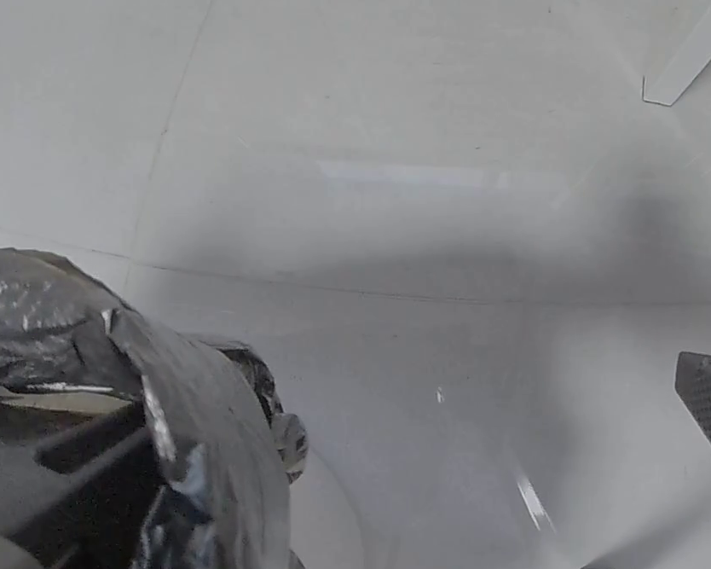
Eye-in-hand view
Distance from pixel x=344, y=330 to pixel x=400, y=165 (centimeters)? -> 12.2 centimeters
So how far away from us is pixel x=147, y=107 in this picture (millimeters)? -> 368 millimeters
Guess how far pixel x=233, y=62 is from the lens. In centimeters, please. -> 35.5 centimeters
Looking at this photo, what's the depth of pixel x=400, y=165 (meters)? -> 0.314 meters
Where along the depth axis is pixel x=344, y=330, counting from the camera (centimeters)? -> 30.9 centimeters
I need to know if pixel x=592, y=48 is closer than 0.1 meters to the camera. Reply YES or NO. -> NO
